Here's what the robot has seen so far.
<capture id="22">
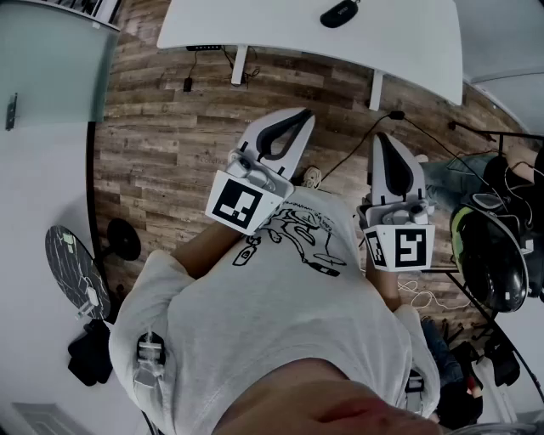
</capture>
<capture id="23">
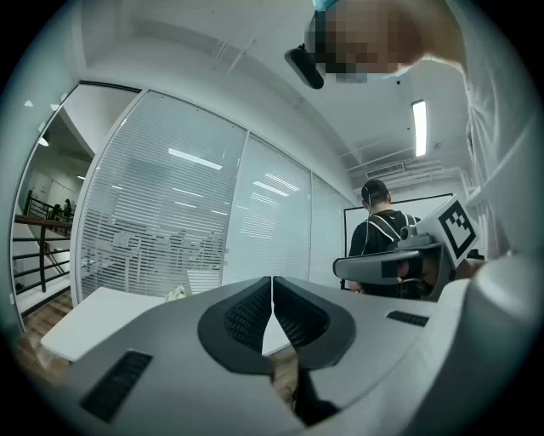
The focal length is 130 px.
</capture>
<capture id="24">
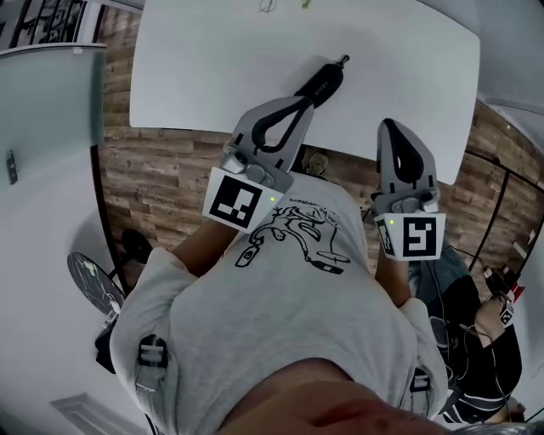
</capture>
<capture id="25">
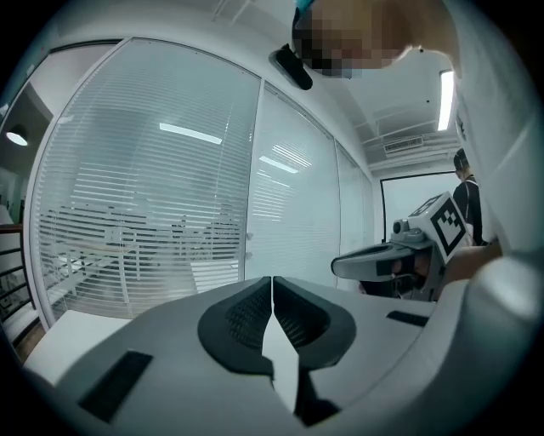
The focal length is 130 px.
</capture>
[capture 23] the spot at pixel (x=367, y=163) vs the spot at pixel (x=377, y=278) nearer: the spot at pixel (x=377, y=278)
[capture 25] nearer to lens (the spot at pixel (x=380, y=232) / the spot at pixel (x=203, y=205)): the spot at pixel (x=203, y=205)
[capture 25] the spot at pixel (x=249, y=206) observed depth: 0.65 m
